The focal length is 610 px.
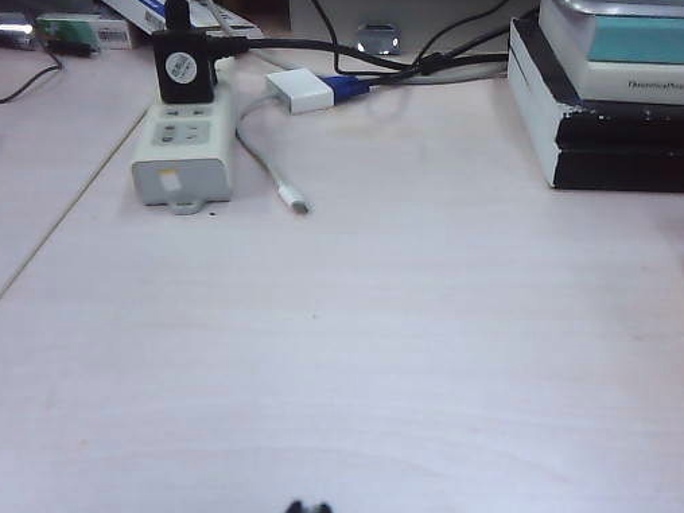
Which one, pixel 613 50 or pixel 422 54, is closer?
pixel 613 50

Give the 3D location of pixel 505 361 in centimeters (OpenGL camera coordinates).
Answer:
(7.7, -4.9, -28.4)

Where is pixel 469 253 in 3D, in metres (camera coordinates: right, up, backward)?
(0.074, 0.002, -0.351)

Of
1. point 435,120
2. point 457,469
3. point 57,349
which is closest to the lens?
point 457,469

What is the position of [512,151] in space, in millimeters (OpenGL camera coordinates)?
(126, 78, -450)

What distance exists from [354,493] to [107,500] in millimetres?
93

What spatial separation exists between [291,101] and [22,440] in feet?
1.086

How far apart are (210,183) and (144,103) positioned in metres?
0.183

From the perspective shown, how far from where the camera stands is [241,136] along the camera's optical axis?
0.466 m

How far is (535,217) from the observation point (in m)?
0.380

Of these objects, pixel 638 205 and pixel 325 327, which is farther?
pixel 638 205

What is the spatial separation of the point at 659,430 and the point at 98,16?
0.614 metres

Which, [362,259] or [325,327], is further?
[362,259]

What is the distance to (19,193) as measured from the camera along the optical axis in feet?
1.354

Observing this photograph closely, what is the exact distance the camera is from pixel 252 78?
562 millimetres

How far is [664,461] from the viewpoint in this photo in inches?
9.40

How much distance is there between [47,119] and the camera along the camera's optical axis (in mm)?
504

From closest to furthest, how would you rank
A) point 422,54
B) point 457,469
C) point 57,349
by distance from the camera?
point 457,469, point 57,349, point 422,54

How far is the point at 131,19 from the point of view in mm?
608

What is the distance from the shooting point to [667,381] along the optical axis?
0.891 ft

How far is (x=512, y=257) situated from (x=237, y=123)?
25.1 centimetres

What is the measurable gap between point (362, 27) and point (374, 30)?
0.014 meters

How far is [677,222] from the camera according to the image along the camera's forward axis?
1.219 feet
